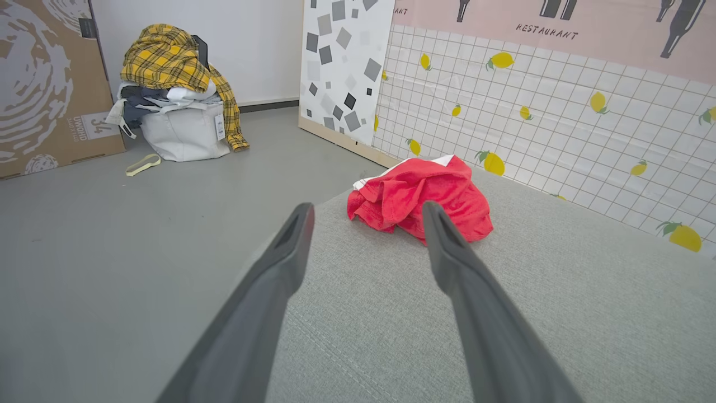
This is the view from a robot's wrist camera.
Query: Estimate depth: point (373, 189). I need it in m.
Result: 0.341 meters.
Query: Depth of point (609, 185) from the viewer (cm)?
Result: 82.0 centimeters.
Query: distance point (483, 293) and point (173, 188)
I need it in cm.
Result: 120.7 centimeters.
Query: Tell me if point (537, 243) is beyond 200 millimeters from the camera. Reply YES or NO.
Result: YES.
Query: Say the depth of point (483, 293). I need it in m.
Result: 0.067 meters.
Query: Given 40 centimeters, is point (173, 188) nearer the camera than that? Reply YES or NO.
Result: NO.
